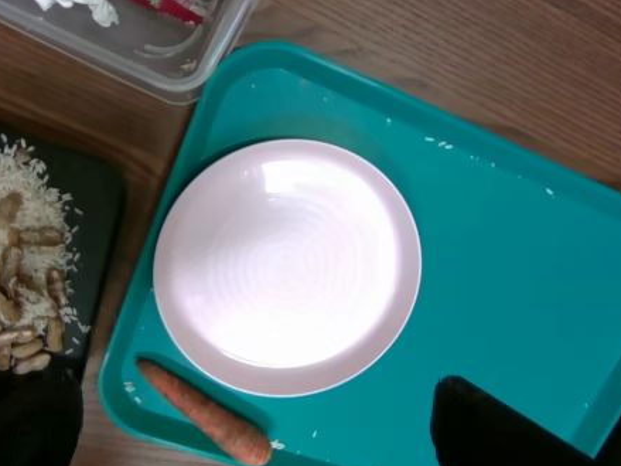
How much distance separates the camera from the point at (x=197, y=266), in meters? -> 0.31 meters.
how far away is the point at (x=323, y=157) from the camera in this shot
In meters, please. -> 0.32 meters.
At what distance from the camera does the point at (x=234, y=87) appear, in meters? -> 0.30 meters.
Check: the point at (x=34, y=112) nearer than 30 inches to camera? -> Yes.
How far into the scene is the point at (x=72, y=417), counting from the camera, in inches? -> 3 inches.
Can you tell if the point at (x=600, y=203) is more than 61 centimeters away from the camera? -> No.
